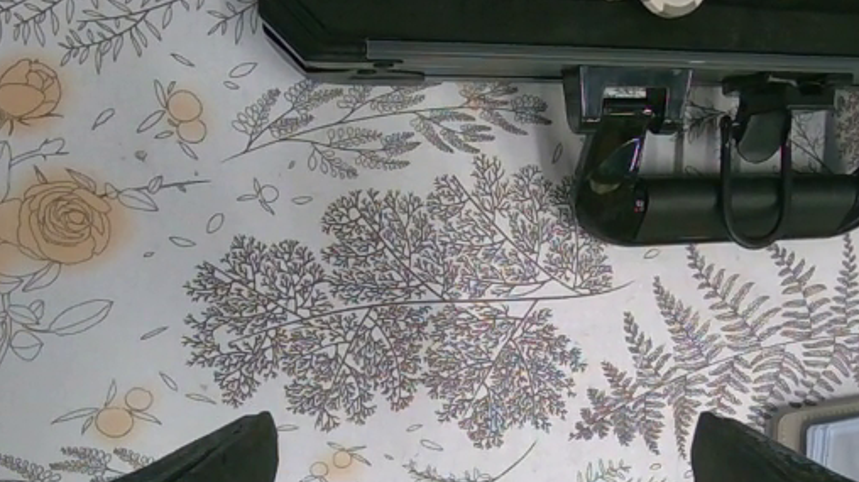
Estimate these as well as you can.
gripper lateral delta to the floral cloth at (404, 318): left by 3 cm
the floral cloth at (404, 318) distance from lens: 26 cm
